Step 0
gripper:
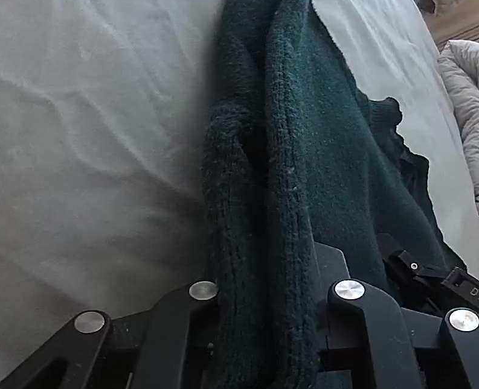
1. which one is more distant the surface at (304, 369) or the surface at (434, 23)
surface at (434, 23)
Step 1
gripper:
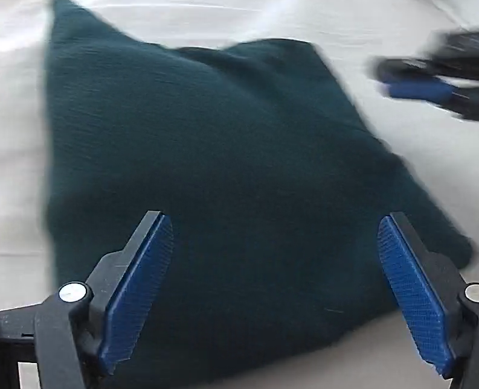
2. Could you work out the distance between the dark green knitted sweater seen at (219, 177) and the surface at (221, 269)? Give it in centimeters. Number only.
5.0
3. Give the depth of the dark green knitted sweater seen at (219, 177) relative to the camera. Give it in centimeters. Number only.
20.2
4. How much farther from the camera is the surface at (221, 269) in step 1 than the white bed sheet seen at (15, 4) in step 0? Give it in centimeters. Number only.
10.0
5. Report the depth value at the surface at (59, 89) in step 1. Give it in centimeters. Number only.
21.1
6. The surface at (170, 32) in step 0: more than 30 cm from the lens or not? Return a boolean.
False
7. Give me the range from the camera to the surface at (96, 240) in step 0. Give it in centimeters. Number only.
10.5
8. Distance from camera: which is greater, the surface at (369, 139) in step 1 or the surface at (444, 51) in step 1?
surface at (369, 139) in step 1
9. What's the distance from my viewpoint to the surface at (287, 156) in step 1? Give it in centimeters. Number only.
22.4
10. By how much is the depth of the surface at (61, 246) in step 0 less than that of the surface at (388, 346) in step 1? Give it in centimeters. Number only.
9.3
